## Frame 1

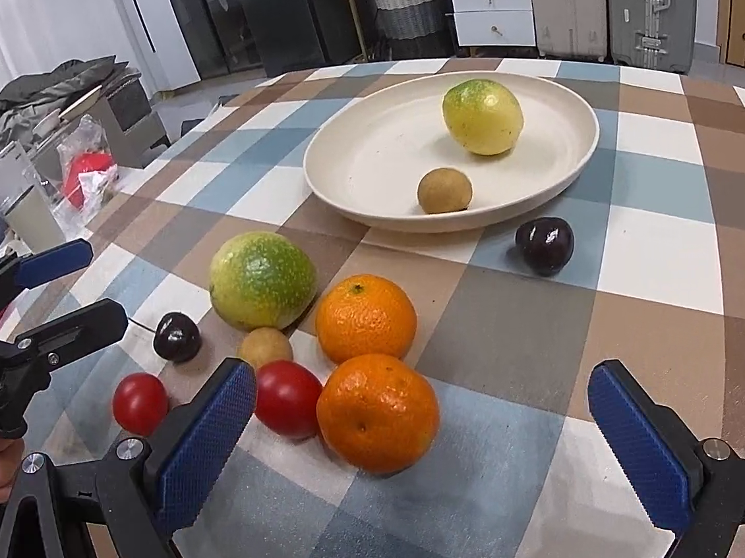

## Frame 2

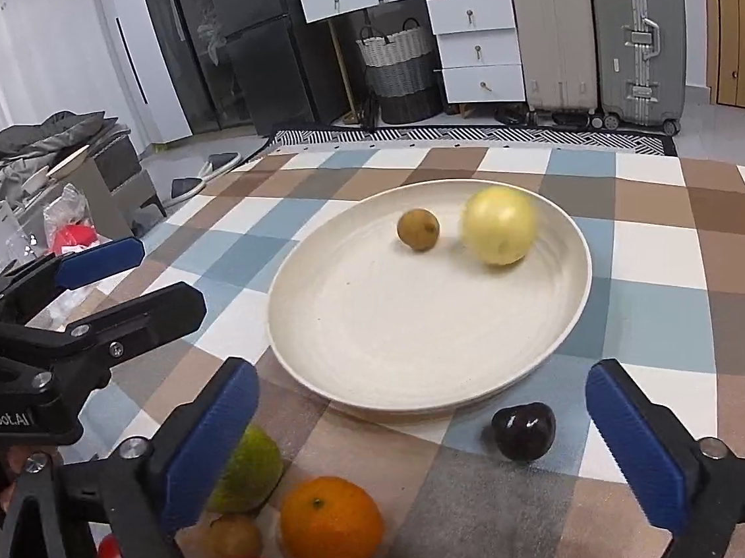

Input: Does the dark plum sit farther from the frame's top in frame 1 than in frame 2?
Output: no
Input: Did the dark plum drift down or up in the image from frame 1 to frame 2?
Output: down
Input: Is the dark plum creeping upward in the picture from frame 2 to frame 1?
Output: yes
